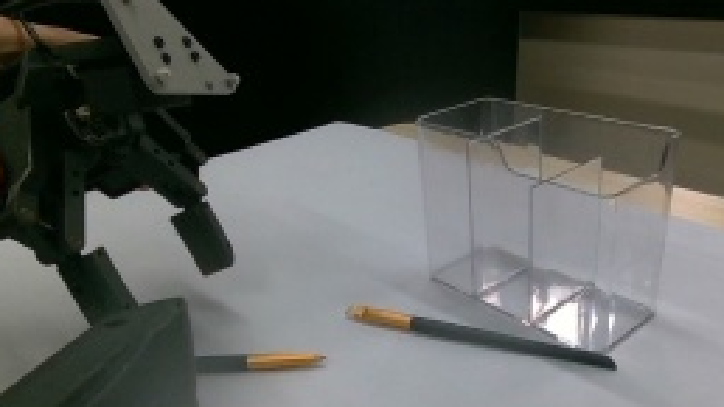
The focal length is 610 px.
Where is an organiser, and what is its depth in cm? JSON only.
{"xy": [545, 181], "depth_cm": 28.0}
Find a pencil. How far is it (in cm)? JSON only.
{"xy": [377, 315], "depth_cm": 33.9}
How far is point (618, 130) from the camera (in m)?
0.304
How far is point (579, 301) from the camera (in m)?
0.293
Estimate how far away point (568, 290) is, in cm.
29.5
